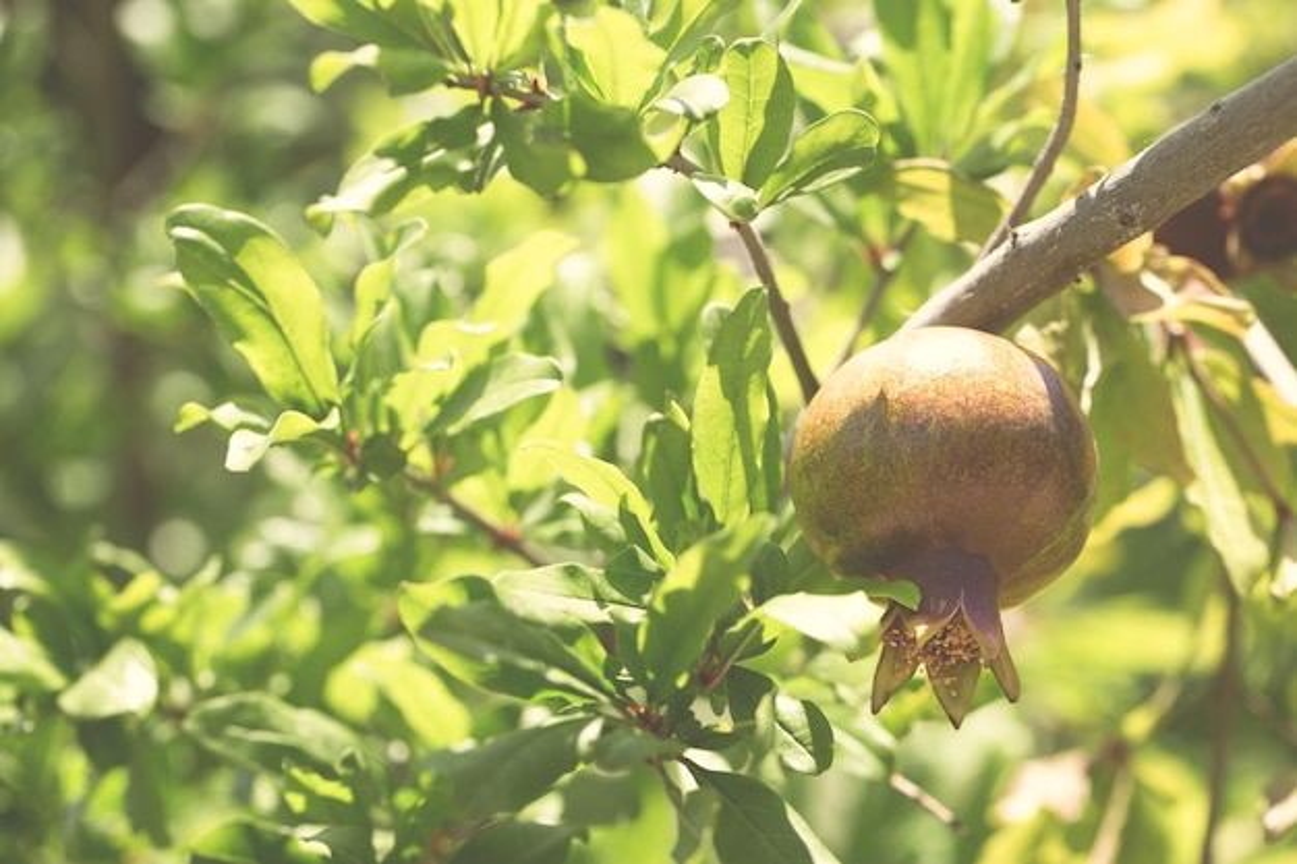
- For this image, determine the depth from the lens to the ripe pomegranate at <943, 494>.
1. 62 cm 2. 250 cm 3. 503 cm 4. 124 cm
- 1
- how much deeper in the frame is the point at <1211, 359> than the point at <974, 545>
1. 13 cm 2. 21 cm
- 1
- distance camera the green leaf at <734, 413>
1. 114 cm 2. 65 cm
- 2
